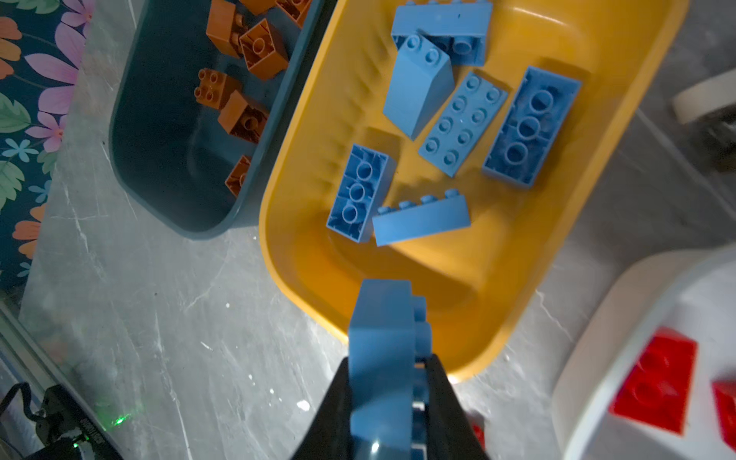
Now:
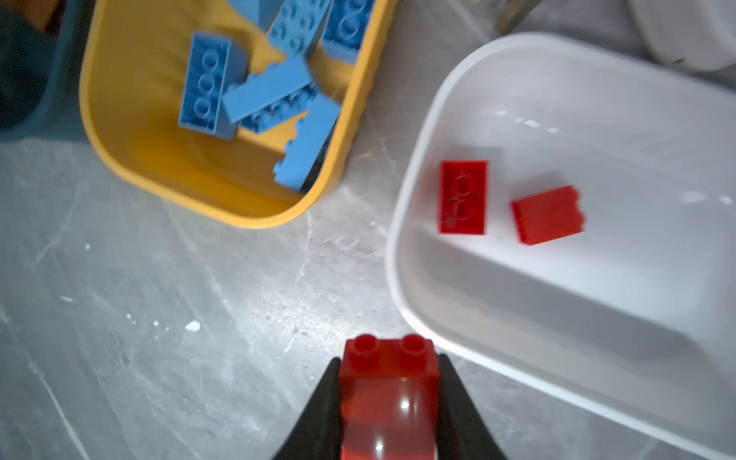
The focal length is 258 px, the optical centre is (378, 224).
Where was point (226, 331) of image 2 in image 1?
hidden
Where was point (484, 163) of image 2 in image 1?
[695, 342]
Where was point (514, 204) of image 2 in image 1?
[728, 390]
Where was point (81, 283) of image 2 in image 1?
[218, 335]
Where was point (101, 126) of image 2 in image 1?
[273, 241]
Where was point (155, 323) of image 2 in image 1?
[271, 391]
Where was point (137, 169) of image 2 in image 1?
[296, 283]
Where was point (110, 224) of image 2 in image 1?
[248, 290]
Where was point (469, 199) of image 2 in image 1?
[663, 378]
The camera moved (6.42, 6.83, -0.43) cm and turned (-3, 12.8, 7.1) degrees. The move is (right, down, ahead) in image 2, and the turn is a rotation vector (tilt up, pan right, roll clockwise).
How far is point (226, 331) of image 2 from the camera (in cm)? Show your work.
In image 1: hidden, so can't triangulate
Depth ~ 22.5 cm
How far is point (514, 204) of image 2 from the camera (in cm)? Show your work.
In image 1: (728, 390)
Lens distortion: small, but non-square pixels can throw off triangulation
Depth ~ 18.7 cm
